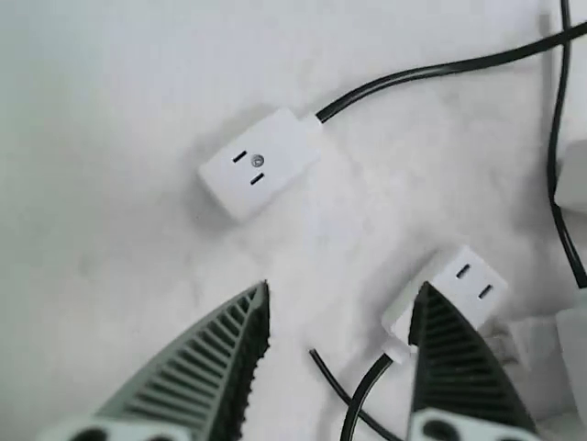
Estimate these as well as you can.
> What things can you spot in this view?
White slotted blocks, black cables, gripper fingers, pale surface
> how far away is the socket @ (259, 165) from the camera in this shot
~190 mm
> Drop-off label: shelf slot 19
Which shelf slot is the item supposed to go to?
It should go to shelf slot 19.
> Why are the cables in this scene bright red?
They aren't red; they're black.
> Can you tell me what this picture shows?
A robot gripper's dark ridged fingers hover over a pale surface where white blocks with paired slots and black cables are lying.
